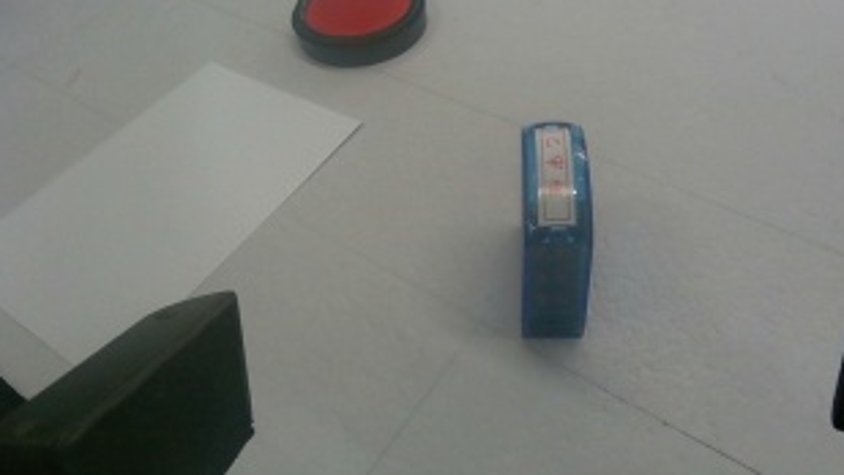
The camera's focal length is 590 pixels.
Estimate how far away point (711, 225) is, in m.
0.224
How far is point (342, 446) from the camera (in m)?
0.186
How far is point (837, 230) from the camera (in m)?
0.220
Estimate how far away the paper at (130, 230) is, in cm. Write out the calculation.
Physical size ≈ 14.6 cm
Edge pixels: (15, 318), (300, 101)
Size in the image = √((300 - 15)² + (318 - 101)²) = 358 px
Distance = focal length · physical size / size in the image = 590 · 14.6 / 358 = 24.1 cm
